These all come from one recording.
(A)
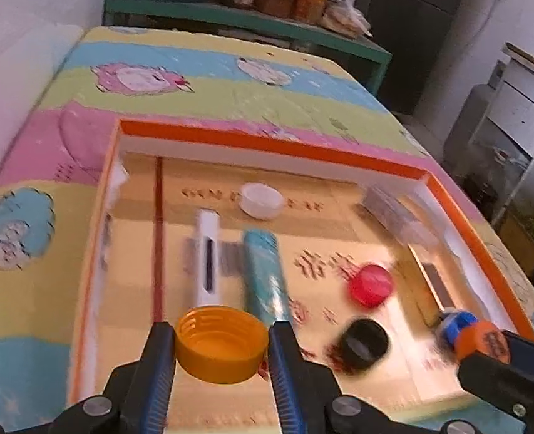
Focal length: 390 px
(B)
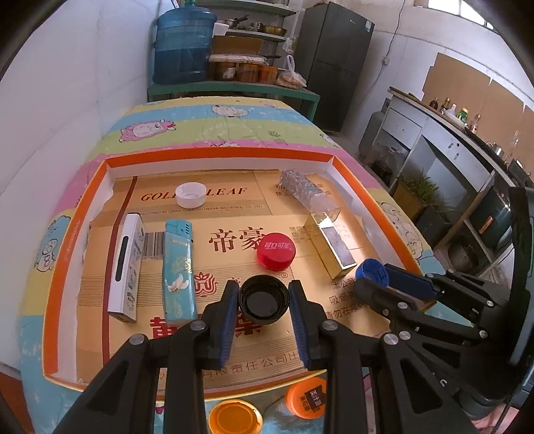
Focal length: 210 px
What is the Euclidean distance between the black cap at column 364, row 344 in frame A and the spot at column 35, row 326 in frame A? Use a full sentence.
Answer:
The distance from the black cap at column 364, row 344 in frame A to the spot at column 35, row 326 in frame A is 0.179 meters.
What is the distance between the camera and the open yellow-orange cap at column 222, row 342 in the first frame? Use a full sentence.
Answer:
The open yellow-orange cap at column 222, row 342 in the first frame sits 0.116 meters from the camera.
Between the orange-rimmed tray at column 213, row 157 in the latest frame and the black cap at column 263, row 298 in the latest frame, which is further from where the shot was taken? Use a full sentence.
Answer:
Between the black cap at column 263, row 298 in the latest frame and the orange-rimmed tray at column 213, row 157 in the latest frame, the more distant from the lens is the orange-rimmed tray.
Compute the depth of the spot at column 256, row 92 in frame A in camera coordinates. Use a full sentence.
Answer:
Measured from the camera, the spot at column 256, row 92 in frame A is 0.480 meters away.
